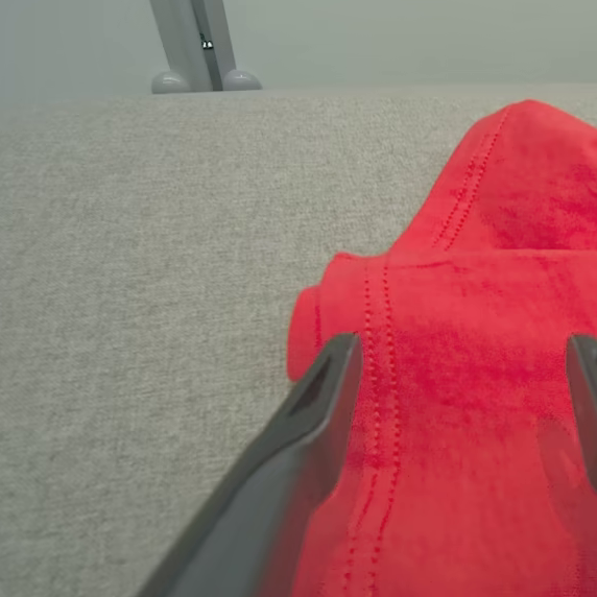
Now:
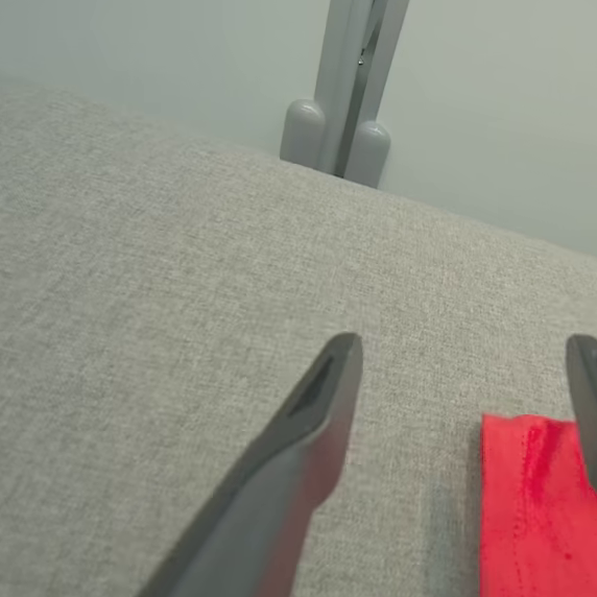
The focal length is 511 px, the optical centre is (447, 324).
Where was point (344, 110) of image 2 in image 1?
[204, 70]
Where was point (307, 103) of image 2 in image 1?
[167, 75]
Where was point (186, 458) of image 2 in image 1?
[26, 268]
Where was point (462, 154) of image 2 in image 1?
[330, 70]
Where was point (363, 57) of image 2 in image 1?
[197, 10]
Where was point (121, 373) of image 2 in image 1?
out of view
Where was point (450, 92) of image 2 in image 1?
[289, 12]
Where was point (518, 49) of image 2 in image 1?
out of view
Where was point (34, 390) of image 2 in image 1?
out of view
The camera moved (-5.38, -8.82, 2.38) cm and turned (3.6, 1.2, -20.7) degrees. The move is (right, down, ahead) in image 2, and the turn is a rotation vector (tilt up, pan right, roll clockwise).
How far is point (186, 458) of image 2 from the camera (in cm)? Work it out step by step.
In image 1: (26, 268)
Lens distortion: too large to triangulate
Depth by eye ≈ 13.0 cm
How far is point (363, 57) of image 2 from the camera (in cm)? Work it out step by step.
In image 1: (197, 10)
Lens distortion: too large to triangulate
Depth by eye ≈ 46.2 cm
